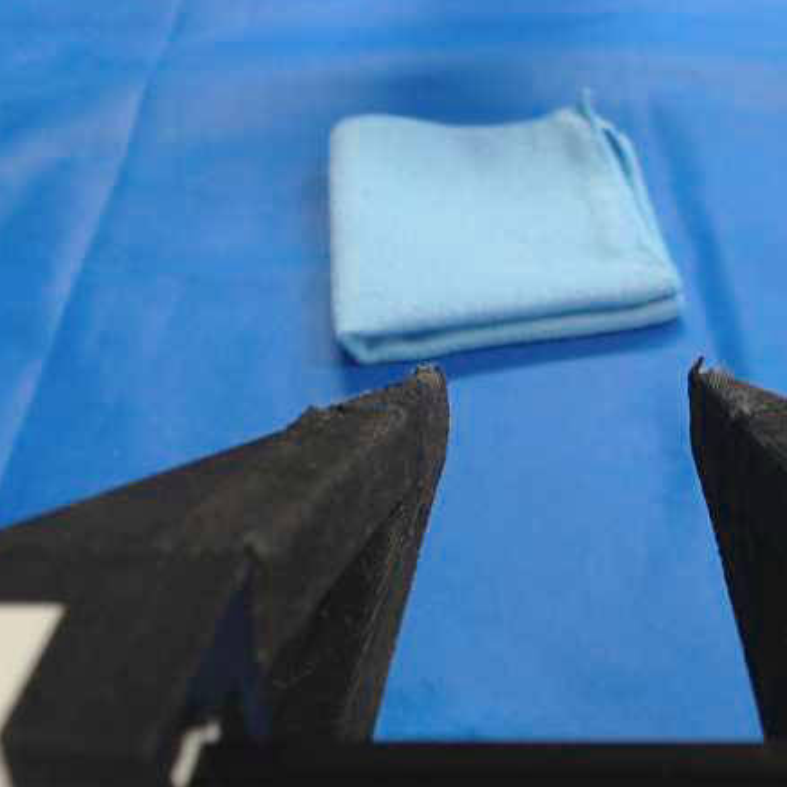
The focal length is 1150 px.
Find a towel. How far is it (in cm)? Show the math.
Position in the image: (499, 230)
Edges: (332, 243), (653, 212)
Apparent size = √((653 − 332)² + (243 − 212)²) = 322 px
Physical size ≈ 14.4 cm
Depth = focal length × physical size ÷ apparent size = 1150 × 14.4 ÷ 322 = 51.4 cm
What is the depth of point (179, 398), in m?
0.454
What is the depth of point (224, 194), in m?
0.550
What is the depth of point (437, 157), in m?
0.541
